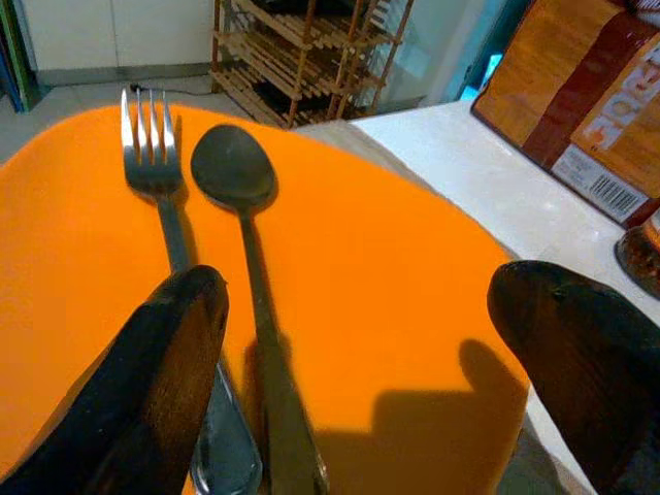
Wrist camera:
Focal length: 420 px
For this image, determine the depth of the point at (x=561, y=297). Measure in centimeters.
7.7
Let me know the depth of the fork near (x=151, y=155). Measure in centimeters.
19.7
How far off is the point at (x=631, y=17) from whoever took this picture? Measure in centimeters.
26.0
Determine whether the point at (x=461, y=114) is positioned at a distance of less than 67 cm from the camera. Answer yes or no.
Yes
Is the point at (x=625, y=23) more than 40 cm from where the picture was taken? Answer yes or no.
No
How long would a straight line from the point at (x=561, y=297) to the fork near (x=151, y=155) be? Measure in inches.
7.2
